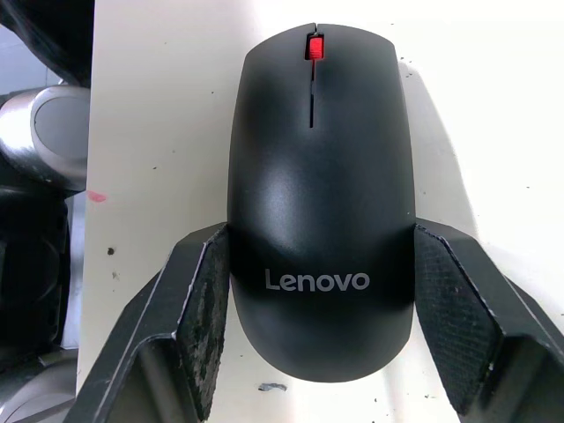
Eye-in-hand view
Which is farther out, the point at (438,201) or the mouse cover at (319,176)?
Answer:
The point at (438,201), by depth.
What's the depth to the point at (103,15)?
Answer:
16.0 centimetres, roughly.
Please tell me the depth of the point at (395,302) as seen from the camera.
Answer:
Depth: 8.5 centimetres.
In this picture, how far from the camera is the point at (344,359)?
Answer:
Its depth is about 8.4 centimetres.
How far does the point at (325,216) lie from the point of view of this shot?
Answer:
Depth: 8.4 centimetres.
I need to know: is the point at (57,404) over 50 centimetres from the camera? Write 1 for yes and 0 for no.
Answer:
0
